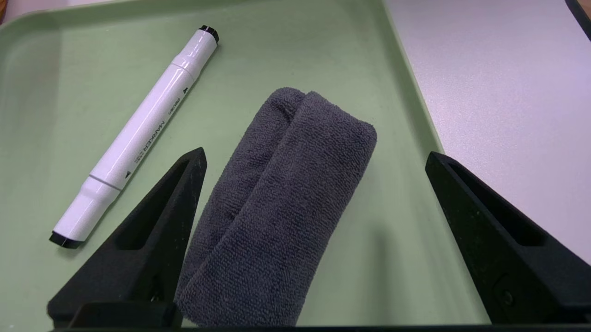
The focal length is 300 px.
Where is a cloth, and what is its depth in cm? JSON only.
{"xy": [281, 194], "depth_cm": 12.1}
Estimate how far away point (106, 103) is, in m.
0.19
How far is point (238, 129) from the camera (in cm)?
18.3
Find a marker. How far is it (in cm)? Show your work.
Position in the image: (142, 129)
Opposite edges: (59, 245), (215, 30)
Size in pixels = √((215 - 59)² + (245 - 30)²) = 266 px
Physical size ≈ 15.3 cm
Depth = focal length · physical size / size in pixels = 300 · 15.3 / 266 = 17.3 cm
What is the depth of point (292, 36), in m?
0.21
